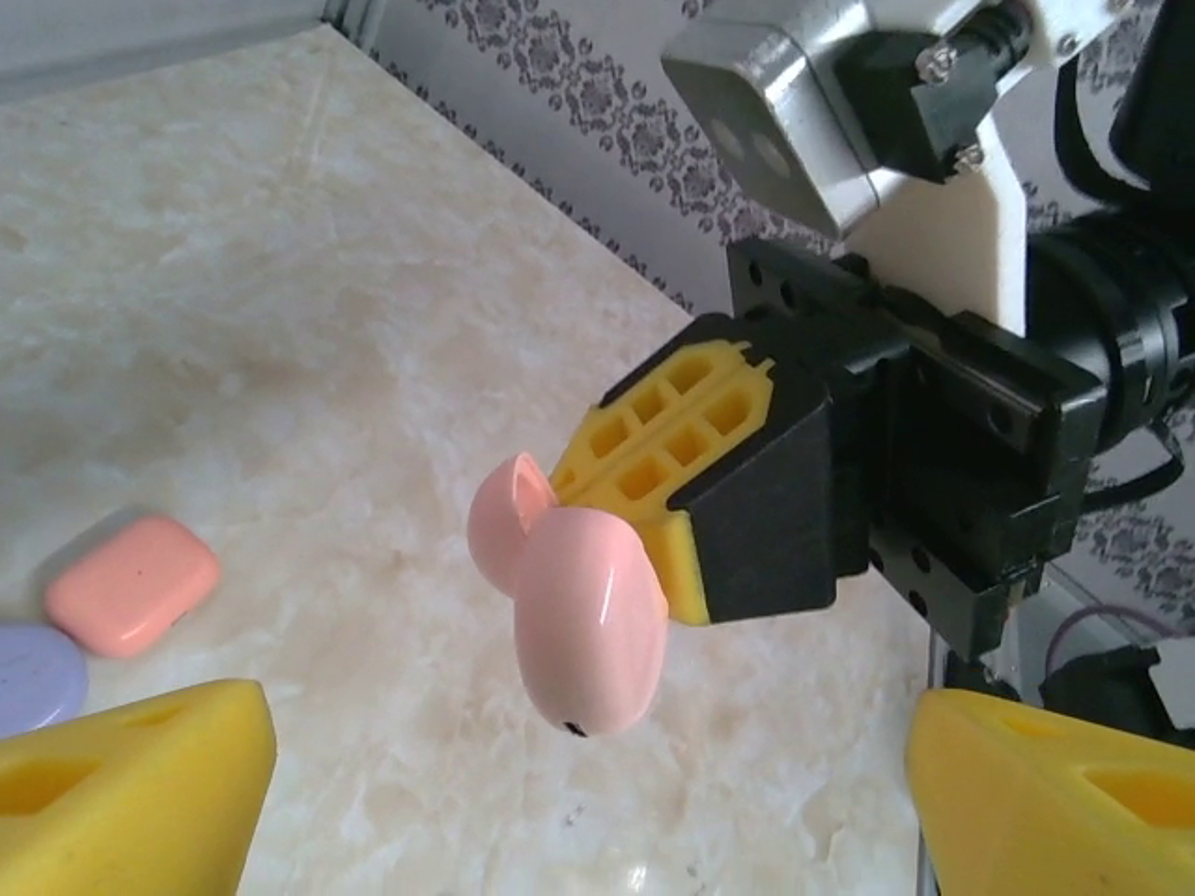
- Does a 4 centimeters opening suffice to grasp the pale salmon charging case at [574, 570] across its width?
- yes
